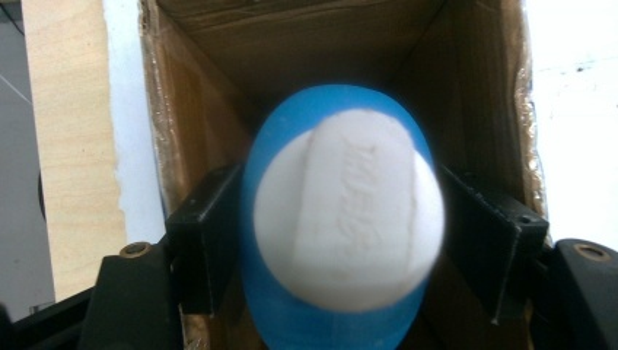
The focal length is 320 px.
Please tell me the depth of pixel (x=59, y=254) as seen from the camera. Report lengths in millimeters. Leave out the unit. 276
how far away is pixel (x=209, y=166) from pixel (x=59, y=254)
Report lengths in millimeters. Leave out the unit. 269
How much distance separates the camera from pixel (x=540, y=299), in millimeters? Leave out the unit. 64
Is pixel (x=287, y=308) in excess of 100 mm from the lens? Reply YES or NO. NO.
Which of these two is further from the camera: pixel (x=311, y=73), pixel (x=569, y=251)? pixel (x=311, y=73)
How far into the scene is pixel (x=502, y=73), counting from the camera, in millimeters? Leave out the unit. 86
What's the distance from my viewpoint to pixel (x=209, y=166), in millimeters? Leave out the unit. 98
